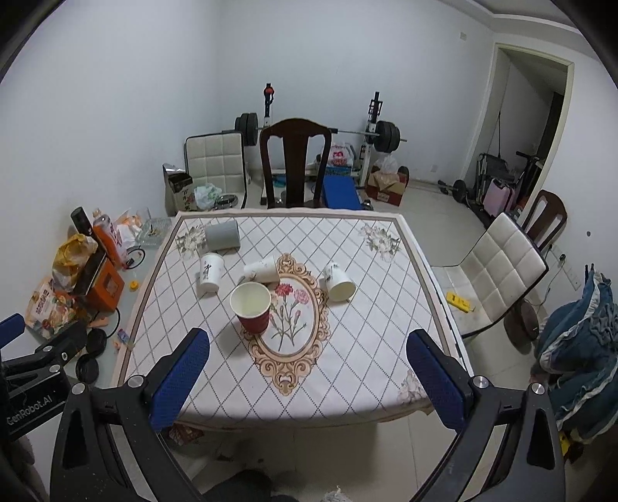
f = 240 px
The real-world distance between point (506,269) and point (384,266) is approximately 72.2 cm.
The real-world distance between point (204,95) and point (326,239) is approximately 169.3 cm.
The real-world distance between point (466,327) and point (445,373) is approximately 109.4 cm.
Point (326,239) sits 79.2 cm from the camera.
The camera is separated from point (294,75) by 174.4 cm.
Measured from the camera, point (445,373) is 7.5 cm away.
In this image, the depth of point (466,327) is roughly 89.4 cm.
